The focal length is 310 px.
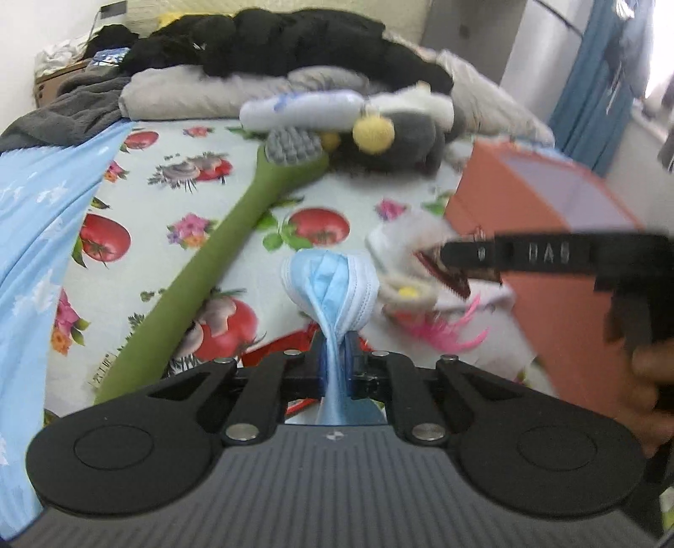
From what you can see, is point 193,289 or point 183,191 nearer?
point 193,289

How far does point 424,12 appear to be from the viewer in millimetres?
1515

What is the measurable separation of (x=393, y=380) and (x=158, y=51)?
909mm

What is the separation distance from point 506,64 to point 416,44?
615 millimetres

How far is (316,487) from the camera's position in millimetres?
44

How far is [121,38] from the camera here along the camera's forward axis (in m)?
1.012

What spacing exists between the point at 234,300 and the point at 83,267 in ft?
0.512

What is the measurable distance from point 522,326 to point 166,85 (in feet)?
2.436

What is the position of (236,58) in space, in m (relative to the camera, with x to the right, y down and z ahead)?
(-0.211, -0.435, 0.537)

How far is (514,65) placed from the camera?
151.4 cm

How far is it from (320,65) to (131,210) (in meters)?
0.483

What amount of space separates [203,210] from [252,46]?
43.5 centimetres

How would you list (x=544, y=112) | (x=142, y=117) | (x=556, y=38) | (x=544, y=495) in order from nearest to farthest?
(x=544, y=495) → (x=142, y=117) → (x=556, y=38) → (x=544, y=112)

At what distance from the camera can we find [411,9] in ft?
4.876

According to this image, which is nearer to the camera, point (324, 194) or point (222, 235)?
point (222, 235)

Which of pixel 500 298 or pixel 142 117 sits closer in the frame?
pixel 500 298

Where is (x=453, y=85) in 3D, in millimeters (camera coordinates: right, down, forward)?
(279, -425, 626)

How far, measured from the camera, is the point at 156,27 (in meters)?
1.121

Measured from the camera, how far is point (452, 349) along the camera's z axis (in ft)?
0.888

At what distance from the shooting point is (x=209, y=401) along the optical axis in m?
0.072

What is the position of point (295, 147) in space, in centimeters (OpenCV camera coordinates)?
(-5.6, -15.8, 40.1)

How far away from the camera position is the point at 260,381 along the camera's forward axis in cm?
8.2

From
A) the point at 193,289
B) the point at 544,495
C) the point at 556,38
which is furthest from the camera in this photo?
the point at 556,38
